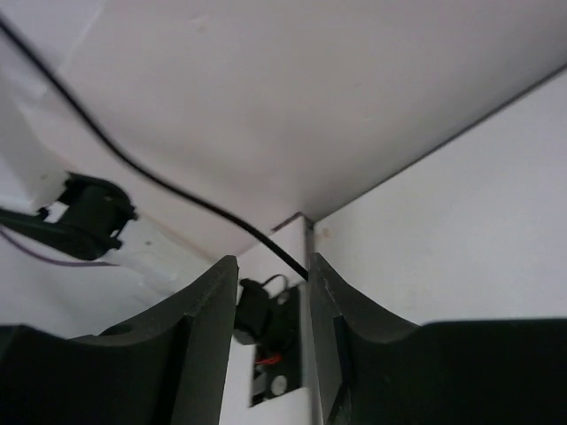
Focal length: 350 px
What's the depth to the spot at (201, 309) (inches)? ~3.4 inches
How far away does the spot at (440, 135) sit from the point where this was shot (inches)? ~28.0 inches
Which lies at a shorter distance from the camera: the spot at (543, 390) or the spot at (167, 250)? the spot at (543, 390)
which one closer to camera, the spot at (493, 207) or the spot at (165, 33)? the spot at (493, 207)
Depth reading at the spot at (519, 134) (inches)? ~20.7 inches
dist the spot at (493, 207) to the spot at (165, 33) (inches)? ~22.9 inches
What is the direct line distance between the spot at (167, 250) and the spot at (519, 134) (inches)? ~21.6 inches
